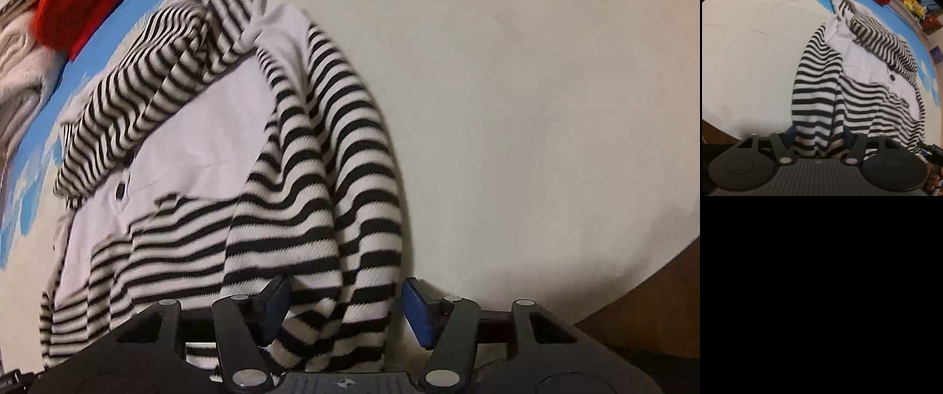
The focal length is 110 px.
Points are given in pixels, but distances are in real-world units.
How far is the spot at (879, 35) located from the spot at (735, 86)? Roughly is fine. Approximately 333 millimeters.
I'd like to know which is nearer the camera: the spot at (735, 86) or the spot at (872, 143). The spot at (872, 143).
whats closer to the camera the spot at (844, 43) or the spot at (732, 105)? The spot at (732, 105).
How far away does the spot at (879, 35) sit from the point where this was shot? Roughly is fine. Approximately 225 millimeters.
